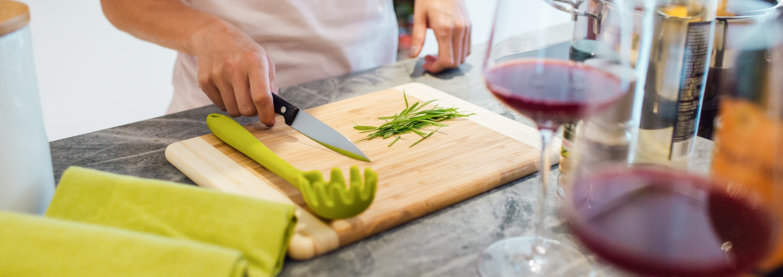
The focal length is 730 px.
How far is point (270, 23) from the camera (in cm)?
126.7
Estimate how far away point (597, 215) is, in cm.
52.7
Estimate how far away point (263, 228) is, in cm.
66.3
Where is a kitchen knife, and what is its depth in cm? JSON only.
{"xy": [316, 129], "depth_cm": 89.0}
